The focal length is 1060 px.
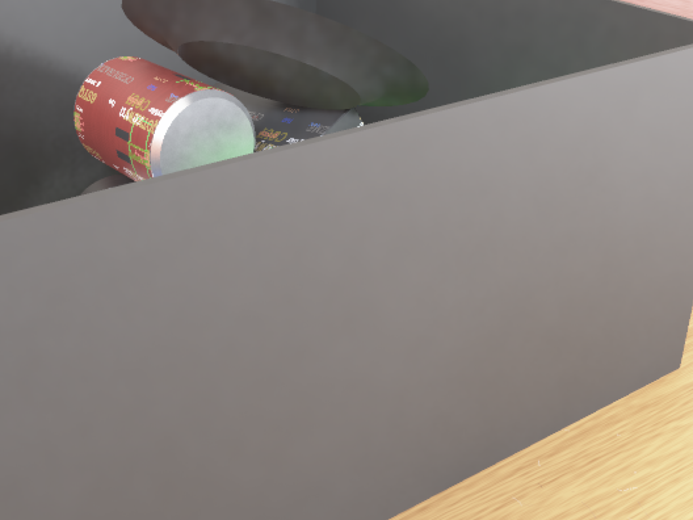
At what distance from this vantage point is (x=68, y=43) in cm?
76.7

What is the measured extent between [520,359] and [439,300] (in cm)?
8.6

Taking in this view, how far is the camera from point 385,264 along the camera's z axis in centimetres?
47.5

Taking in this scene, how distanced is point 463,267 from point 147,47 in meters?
0.398

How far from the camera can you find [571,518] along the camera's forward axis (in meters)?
0.556

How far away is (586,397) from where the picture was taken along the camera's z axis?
629 millimetres

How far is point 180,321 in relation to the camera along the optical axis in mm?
414

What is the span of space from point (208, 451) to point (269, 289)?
7.6 centimetres

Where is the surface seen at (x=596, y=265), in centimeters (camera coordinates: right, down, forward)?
(13.7, 0.3, 58.2)

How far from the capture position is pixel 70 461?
40.6 centimetres

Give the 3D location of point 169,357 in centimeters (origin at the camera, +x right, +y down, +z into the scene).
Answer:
(-7.0, 3.9, 41.8)

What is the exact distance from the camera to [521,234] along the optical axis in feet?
1.736

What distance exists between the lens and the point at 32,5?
739 mm

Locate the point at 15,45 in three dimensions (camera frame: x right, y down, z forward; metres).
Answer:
(-0.232, -0.150, 0.742)

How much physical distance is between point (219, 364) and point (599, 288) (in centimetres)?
25.0

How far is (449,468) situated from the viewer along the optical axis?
1.863ft

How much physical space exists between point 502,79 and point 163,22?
24.5 centimetres
